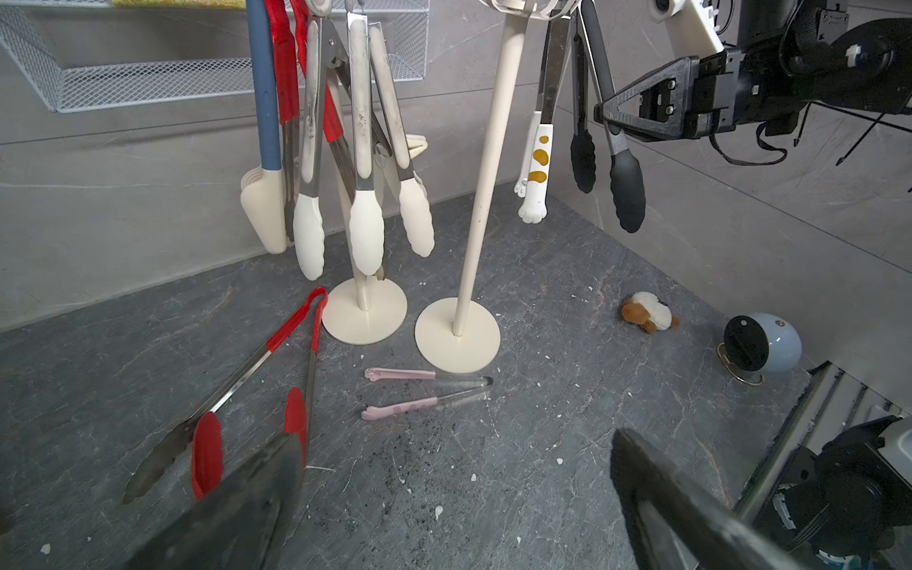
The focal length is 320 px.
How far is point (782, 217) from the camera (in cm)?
54.6
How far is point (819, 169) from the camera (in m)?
0.493
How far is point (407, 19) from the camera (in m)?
0.474
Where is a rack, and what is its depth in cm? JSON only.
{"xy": [90, 88], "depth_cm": 35.3}
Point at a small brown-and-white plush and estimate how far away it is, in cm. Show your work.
Position in the image: (644, 311)
Edges: (626, 300), (676, 327)
Size in the image = sqrt((676 - 626)**2 + (327 - 300)**2) = 57 px
Actual size ~ 10.1 cm
Distance = focal length * actual size / size in the image = 320 * 10.1 / 57 = 56.7 cm
